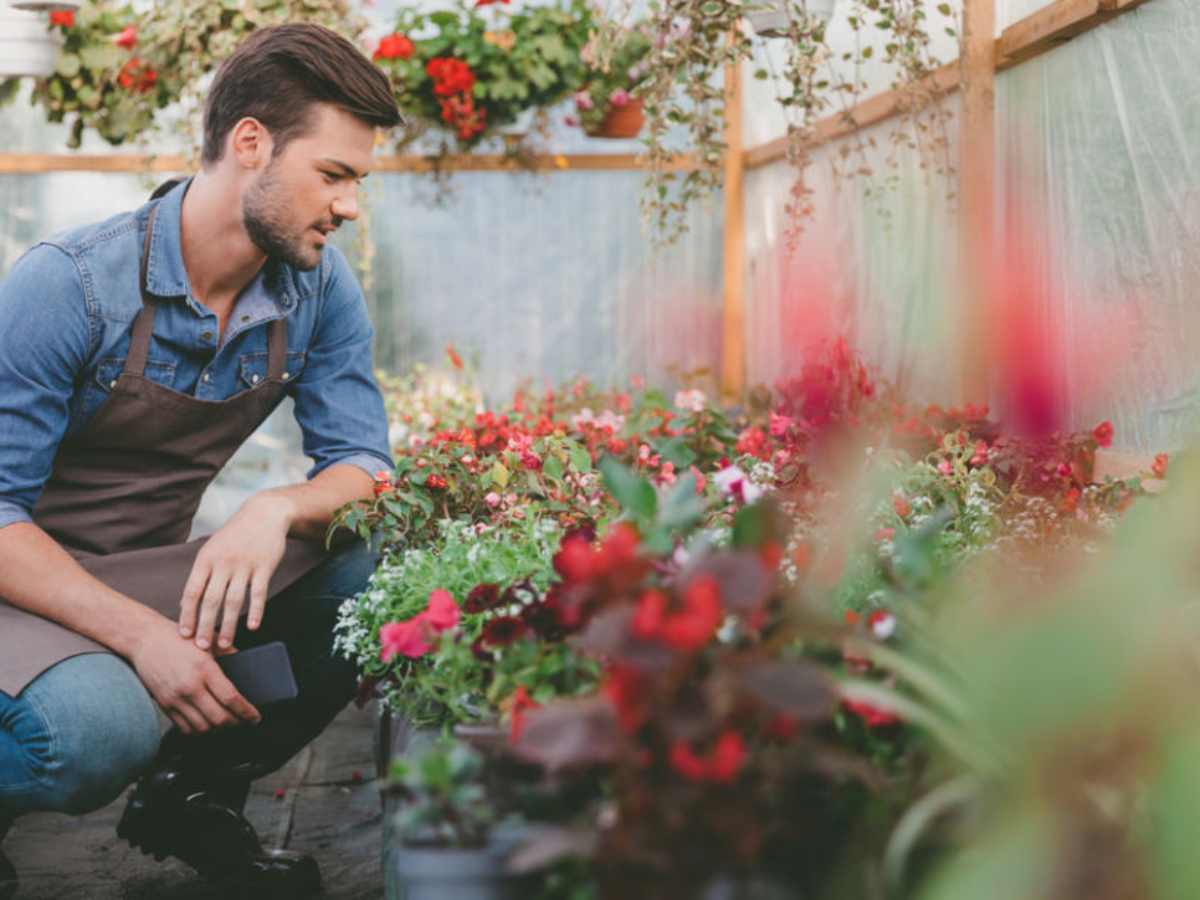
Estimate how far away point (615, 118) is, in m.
5.020
